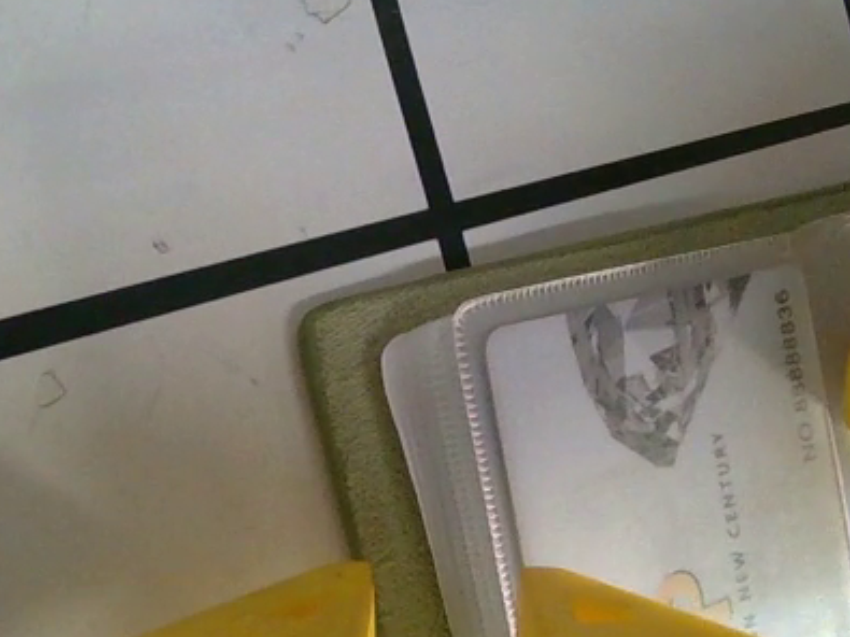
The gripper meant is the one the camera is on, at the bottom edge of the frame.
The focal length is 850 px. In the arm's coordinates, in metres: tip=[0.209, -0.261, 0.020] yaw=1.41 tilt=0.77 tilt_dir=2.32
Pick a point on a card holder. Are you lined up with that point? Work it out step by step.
Card holder: pixel (358, 465)
Going straight down, the gripper lands at: (404, 592)
Gap right in the picture ≈ -0.007 m
Gap up in the picture ≈ 0.015 m
Picture right, in the arm's axes = (cos(yaw), sin(yaw)) = (cos(1.41), sin(1.41)) = (0.160, 0.987)
Picture up, in the arm's axes = (-sin(yaw), cos(yaw)) = (-0.987, 0.160)
Move = gap right × picture right + gap up × picture up = -0.007 × (0.160, 0.987) + 0.015 × (-0.987, 0.160) = (-0.016, -0.005) m
Target = tip + move = (0.209, -0.261) + (-0.016, -0.005) = (0.193, -0.266) m
Distance to move = √((-0.016)² + (-0.005)²) = 0.017 m
Lined up (within 0.02 m)? 0.017 < 0.02, so yes
